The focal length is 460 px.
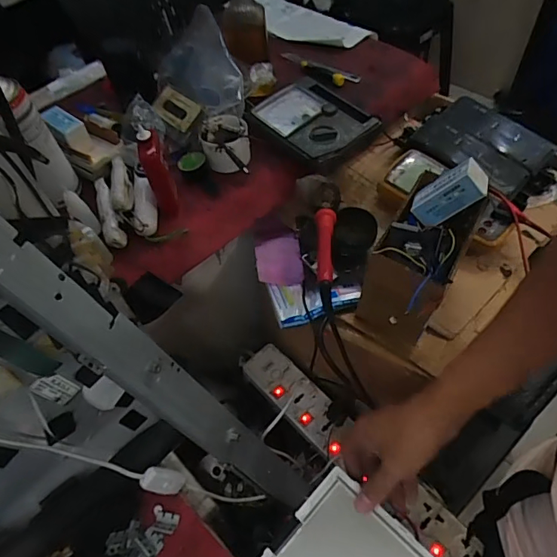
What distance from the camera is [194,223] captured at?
58.2cm

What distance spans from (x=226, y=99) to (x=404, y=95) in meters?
0.286

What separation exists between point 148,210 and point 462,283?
0.402m

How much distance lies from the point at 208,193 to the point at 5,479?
39.2 centimetres

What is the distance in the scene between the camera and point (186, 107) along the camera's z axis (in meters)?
0.637

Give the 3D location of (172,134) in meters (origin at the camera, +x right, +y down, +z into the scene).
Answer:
(-0.147, -0.199, 0.633)

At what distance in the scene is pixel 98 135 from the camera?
0.646 meters

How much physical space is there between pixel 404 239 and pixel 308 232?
0.539 feet

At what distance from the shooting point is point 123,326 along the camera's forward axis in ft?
1.187

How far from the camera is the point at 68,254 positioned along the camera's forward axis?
329mm

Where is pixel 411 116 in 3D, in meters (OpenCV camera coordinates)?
(0.214, -0.261, 0.735)

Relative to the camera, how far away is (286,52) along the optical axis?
785mm

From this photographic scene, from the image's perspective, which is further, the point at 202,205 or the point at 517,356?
the point at 202,205

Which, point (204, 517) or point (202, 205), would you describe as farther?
point (202, 205)

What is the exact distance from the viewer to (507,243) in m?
0.595

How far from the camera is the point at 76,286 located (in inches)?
12.88

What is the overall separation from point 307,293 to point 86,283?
294 mm

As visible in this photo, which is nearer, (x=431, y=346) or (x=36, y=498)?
(x=36, y=498)

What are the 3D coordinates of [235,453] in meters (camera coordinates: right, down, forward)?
(-0.044, 0.181, 0.471)

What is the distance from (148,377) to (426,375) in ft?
0.957

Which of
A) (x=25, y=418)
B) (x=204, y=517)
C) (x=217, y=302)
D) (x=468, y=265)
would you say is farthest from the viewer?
(x=217, y=302)

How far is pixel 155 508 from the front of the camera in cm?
48.9

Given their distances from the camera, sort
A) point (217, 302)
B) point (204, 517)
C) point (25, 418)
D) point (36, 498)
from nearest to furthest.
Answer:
point (25, 418)
point (36, 498)
point (204, 517)
point (217, 302)
